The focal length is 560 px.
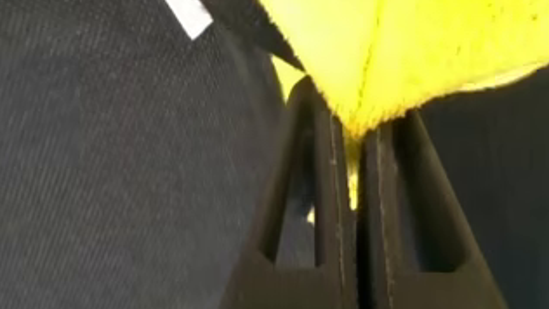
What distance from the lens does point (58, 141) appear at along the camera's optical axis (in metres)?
0.18

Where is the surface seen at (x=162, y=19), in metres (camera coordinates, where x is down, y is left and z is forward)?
(-0.040, 0.033, 0.166)

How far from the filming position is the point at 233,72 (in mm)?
173

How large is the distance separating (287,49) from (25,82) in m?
0.08

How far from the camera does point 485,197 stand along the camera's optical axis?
188mm

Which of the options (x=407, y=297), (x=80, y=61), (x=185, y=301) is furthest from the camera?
(x=185, y=301)

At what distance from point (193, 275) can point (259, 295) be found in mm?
124

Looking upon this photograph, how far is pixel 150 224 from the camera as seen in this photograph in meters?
0.20

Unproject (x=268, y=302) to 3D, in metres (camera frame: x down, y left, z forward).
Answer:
(0.022, 0.001, 0.085)

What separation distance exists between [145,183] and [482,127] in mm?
112

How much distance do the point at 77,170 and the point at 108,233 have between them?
0.03 meters

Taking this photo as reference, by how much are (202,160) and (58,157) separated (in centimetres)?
4.7

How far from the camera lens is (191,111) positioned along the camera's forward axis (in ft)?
0.58

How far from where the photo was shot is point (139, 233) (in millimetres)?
197

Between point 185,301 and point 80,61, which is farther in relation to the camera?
point 185,301

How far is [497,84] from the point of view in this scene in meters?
0.17

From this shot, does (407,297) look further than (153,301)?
No

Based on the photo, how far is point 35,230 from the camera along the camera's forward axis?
19.6 centimetres

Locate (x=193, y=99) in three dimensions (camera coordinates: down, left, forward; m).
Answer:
(-0.017, 0.025, 0.176)

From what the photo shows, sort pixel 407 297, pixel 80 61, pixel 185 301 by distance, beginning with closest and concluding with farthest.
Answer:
pixel 407 297 → pixel 80 61 → pixel 185 301

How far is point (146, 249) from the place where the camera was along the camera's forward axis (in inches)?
7.87
